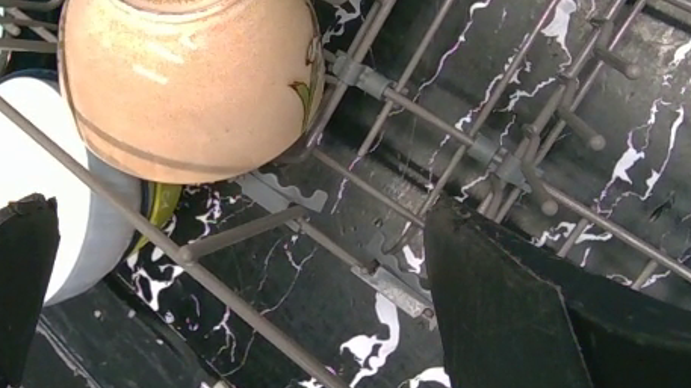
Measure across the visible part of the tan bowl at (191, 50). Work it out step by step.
Actual size ≈ 10.5 cm
Edges: (66, 5), (310, 119)
Apparent size = √((310 − 66)² + (119 − 5)²) = 269 px
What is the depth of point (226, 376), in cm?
40.1
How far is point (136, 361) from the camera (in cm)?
43.4
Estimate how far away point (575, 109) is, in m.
0.30
